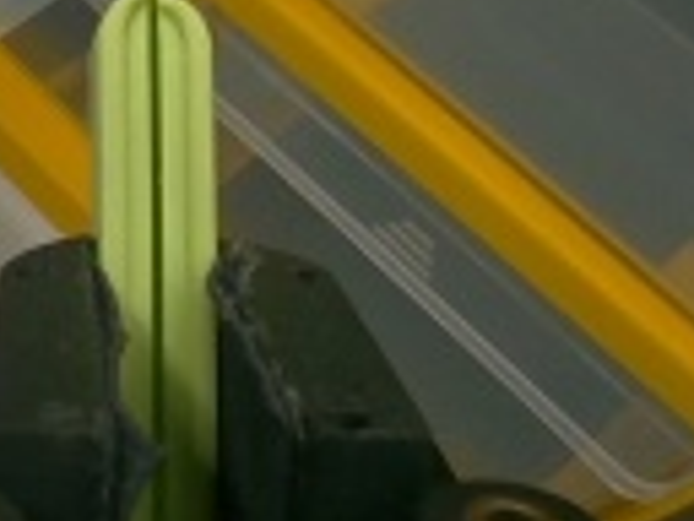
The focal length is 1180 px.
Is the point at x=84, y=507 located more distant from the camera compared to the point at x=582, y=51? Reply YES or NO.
NO
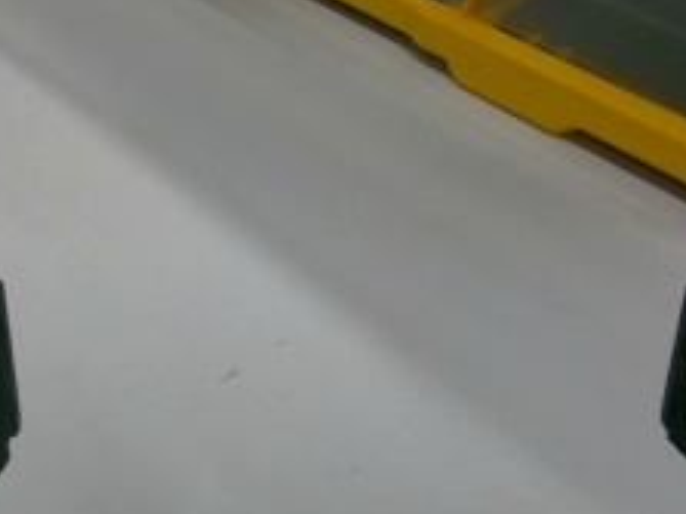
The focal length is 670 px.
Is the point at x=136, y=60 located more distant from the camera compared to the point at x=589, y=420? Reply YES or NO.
YES
